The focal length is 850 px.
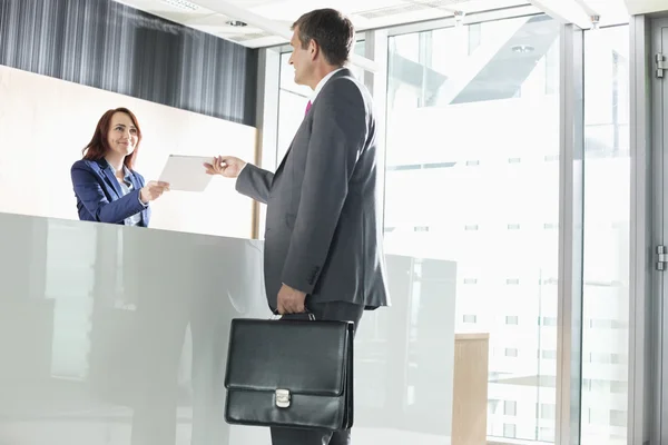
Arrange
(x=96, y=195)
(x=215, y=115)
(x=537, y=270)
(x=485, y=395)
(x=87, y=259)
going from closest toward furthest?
(x=87, y=259), (x=96, y=195), (x=485, y=395), (x=537, y=270), (x=215, y=115)

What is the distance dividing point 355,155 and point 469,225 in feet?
11.0

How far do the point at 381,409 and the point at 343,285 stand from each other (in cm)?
113

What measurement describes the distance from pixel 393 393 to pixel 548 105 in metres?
2.66

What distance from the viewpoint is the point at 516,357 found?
5098mm

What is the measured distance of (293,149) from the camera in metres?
2.18

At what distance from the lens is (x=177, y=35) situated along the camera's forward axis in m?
5.83

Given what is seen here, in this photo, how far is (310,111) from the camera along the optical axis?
7.14 ft

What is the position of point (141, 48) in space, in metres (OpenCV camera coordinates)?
(-1.26, -1.15, 5.57)

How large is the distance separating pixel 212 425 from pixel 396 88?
12.5 ft

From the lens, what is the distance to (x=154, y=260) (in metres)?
2.15

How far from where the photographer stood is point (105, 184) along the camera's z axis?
361 cm

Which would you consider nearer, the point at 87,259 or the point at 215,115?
the point at 87,259

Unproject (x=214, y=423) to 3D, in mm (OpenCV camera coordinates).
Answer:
(-335, 562, 2367)

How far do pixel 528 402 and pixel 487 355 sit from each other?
982 mm

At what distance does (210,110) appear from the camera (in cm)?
602

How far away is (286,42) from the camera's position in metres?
6.23

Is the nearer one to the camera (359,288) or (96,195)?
(359,288)

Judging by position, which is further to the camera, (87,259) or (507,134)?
(507,134)

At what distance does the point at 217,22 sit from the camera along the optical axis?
5789 millimetres

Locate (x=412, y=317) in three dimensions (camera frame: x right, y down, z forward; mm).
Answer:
(298, 362, 3217)

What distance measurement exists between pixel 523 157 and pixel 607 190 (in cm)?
56

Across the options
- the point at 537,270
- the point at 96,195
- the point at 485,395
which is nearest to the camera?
the point at 96,195
